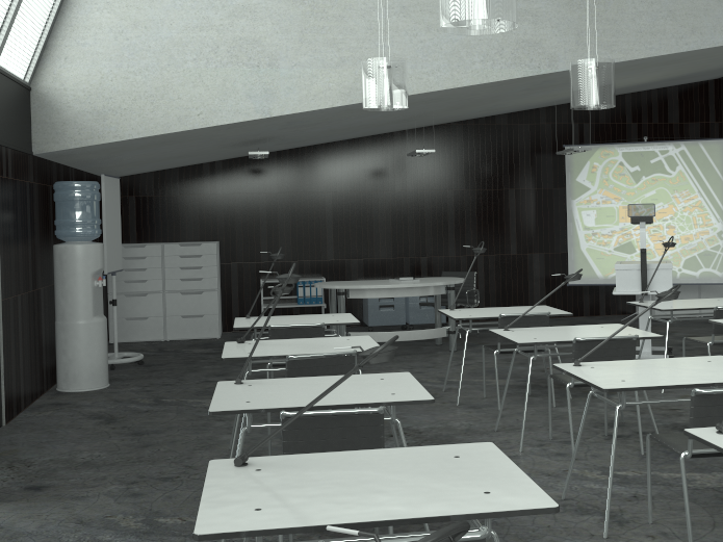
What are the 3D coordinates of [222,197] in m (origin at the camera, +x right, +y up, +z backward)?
(-1.77, 0.94, -11.80)

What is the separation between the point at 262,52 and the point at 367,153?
4.28 metres

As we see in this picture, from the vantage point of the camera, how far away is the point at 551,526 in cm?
415

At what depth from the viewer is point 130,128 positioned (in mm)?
7717

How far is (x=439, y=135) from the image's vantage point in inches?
476

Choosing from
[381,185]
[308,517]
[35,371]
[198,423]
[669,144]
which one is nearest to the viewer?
[308,517]

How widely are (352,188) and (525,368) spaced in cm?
442

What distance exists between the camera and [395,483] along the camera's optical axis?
260cm

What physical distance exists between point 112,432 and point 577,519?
3417 mm

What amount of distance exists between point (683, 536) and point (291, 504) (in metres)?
2.24

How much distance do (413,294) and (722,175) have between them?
451 centimetres

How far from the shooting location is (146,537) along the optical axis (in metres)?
4.25

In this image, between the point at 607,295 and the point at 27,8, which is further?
the point at 607,295

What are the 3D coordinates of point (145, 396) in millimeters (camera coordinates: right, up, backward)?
(-1744, -1013, -7629)

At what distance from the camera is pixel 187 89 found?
7.77 metres

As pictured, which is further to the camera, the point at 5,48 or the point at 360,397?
the point at 5,48

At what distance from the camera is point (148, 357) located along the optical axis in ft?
32.5

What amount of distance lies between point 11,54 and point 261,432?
344 cm

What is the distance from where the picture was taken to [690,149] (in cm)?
1116

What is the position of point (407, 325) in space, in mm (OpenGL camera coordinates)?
(604, -705, -12121)

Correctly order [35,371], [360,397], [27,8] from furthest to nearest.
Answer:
1. [35,371]
2. [27,8]
3. [360,397]

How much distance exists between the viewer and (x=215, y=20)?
25.5 feet

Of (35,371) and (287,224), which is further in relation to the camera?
(287,224)
